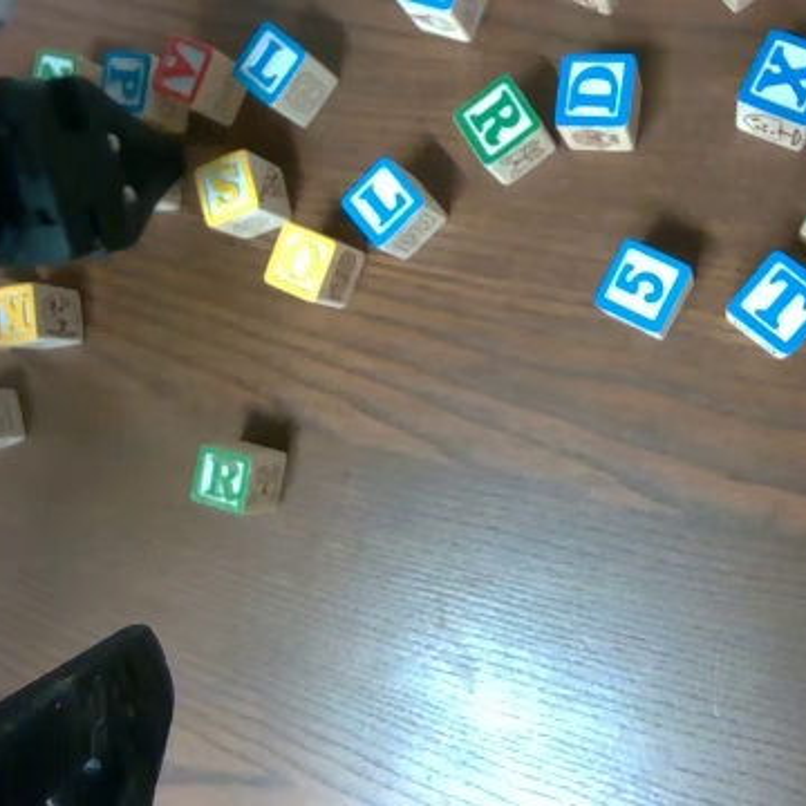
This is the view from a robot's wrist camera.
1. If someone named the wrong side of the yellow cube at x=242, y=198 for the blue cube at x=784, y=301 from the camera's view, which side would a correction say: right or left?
right
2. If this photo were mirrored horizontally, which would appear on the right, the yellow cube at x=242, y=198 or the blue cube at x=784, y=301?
the yellow cube
